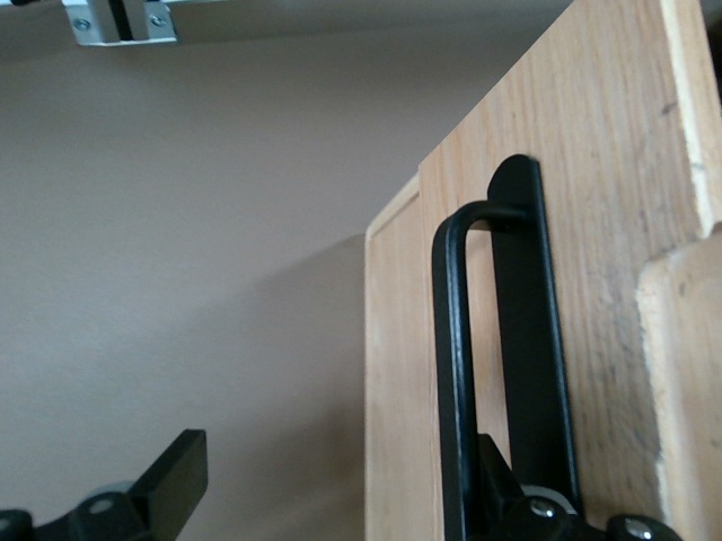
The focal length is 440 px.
- Does this frame include the black bar handle? Yes or no?
= yes
